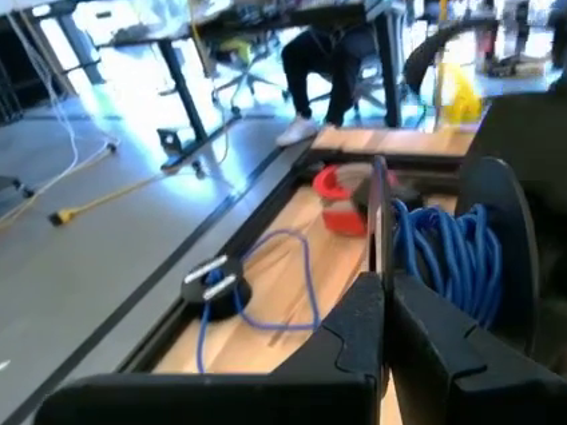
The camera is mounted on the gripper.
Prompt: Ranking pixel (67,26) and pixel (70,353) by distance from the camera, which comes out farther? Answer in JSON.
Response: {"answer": "pixel (67,26)"}

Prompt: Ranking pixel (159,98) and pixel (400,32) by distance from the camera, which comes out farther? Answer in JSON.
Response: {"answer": "pixel (159,98)"}

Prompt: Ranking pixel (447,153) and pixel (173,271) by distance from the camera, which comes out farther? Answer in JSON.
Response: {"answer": "pixel (173,271)"}

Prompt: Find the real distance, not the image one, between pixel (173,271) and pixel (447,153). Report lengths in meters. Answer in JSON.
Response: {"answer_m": 1.71}

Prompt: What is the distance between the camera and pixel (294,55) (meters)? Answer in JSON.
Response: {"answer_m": 2.87}

